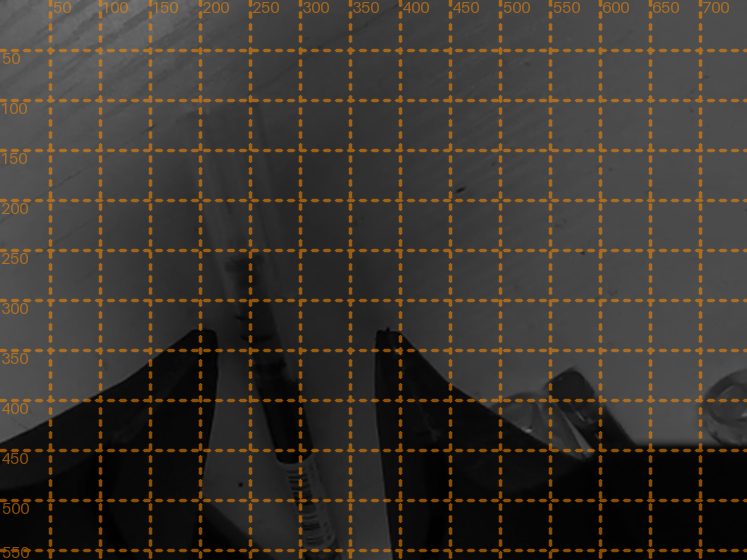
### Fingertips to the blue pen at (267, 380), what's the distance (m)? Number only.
0.011

